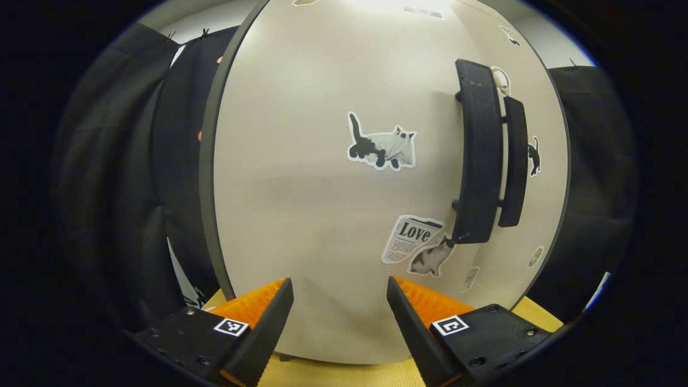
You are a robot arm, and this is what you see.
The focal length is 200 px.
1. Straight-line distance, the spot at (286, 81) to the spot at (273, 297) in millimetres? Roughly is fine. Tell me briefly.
Roughly 197 millimetres.
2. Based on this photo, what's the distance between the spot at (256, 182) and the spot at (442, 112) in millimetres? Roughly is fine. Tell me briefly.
About 179 millimetres, straight-line.
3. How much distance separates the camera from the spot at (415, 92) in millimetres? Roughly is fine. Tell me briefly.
Close to 142 millimetres.
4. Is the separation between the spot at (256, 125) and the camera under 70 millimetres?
No
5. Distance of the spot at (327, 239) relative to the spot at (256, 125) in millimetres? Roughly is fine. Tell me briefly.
Somewhere around 128 millimetres.
